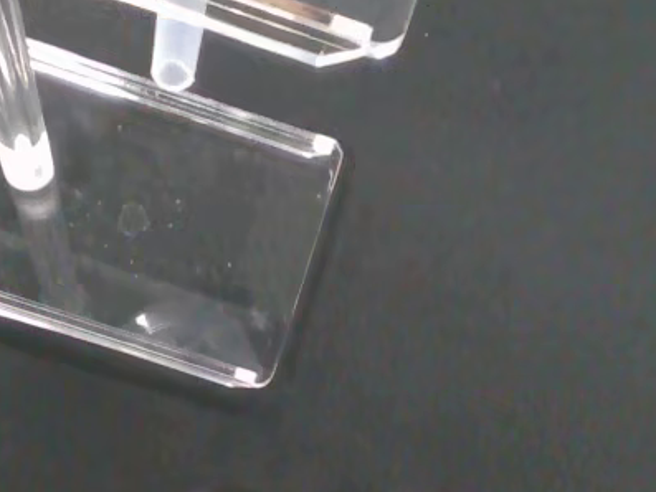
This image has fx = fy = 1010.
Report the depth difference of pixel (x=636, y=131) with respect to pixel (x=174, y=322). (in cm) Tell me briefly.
The front-to-back separation from pixel (x=174, y=322) back to pixel (x=636, y=131) is 6 cm.
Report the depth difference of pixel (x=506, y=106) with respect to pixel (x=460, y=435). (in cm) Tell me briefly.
The front-to-back separation from pixel (x=460, y=435) back to pixel (x=506, y=106) is 5 cm.
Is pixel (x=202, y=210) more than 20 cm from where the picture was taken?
Yes.
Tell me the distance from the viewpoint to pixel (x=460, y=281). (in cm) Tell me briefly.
The estimated depth of pixel (x=460, y=281) from the camera is 36 cm.
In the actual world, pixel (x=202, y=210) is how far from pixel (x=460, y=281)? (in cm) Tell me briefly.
The direct distance between pixel (x=202, y=210) and pixel (x=460, y=281) works out to 9 cm.
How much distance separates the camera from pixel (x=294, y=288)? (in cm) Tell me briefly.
Pixel (x=294, y=288) has a depth from the camera of 34 cm.
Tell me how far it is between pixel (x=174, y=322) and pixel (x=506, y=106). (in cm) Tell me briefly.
The real-world distance between pixel (x=174, y=322) and pixel (x=506, y=106) is approximately 15 cm.
